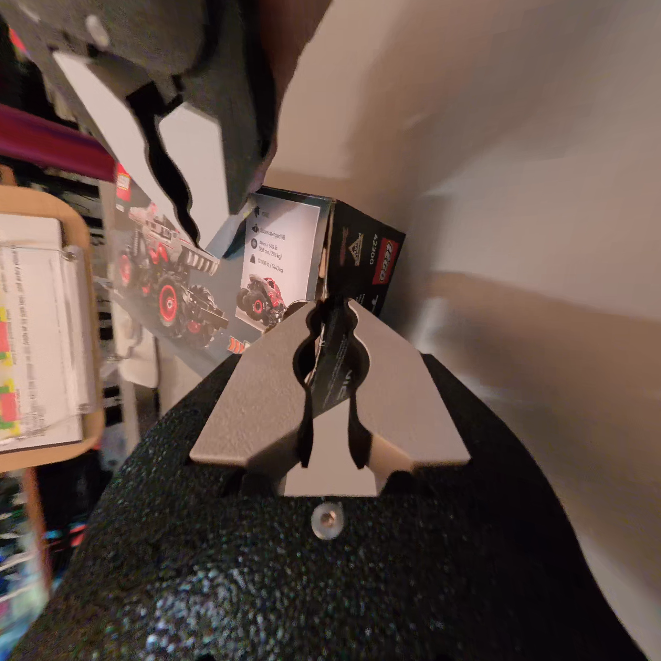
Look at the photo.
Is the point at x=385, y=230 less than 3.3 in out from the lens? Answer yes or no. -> No
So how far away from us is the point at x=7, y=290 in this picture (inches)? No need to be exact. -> The camera is 13 in from the point at x=7, y=290.
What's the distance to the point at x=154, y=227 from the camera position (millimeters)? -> It's 228 mm away.
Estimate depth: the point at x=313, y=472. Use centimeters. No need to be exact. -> Around 28 cm.
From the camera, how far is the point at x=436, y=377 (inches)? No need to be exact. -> 3 in.
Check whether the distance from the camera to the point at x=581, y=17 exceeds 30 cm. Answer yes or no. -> No
